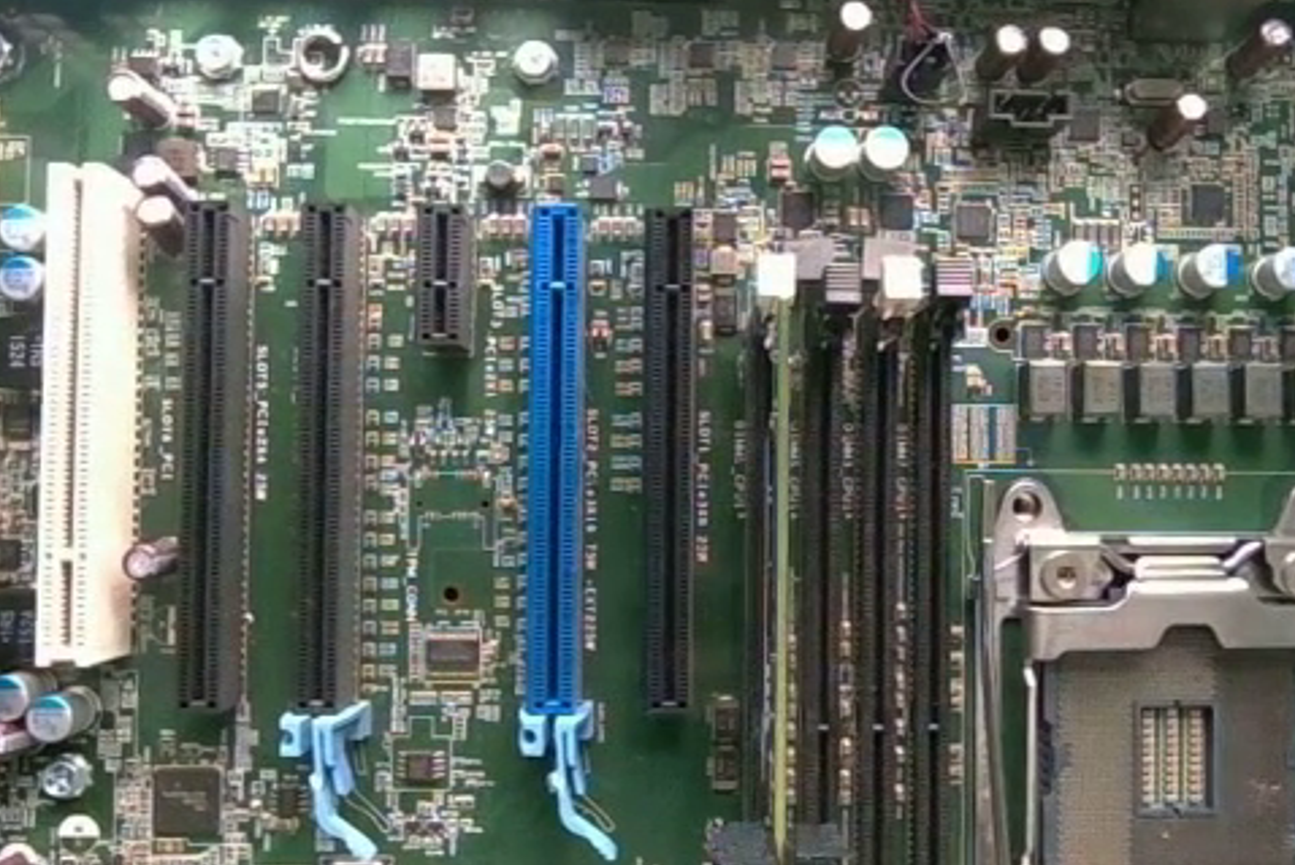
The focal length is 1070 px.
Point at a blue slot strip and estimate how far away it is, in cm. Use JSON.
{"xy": [556, 719], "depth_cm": 18.8}
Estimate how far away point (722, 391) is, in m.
0.202
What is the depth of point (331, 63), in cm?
19.9
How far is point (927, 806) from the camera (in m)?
0.198
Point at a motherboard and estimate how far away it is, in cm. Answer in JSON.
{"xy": [545, 440], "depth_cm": 19.1}
